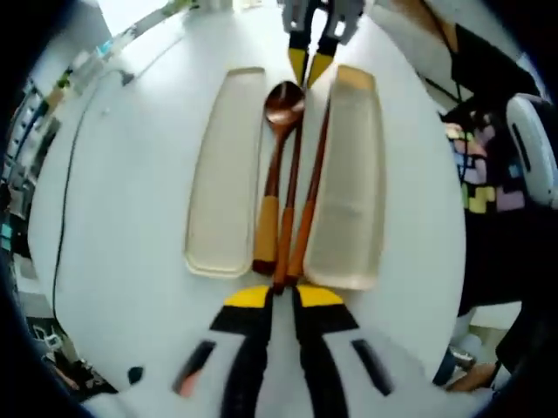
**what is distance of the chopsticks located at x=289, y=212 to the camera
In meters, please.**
Its depth is about 0.134 meters.

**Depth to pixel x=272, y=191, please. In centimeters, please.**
Its depth is about 13.4 centimeters.

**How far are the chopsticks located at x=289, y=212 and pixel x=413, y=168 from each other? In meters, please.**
Just about 0.139 meters.

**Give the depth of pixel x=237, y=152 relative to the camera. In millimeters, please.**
Around 150 millimeters.

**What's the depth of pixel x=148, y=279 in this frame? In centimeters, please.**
It's about 11.6 centimeters away.

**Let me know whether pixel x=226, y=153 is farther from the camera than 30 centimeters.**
no

